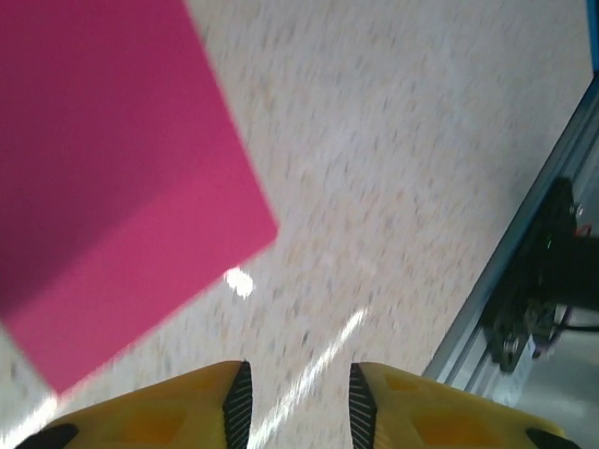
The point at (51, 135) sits 118 millimetres from the camera.
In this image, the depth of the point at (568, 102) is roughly 430 millimetres.
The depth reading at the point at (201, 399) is 70 millimetres.
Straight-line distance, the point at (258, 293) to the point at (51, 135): 93 millimetres.
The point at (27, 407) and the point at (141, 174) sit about 75 millimetres from each other.
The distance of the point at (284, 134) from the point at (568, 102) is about 386 millimetres.
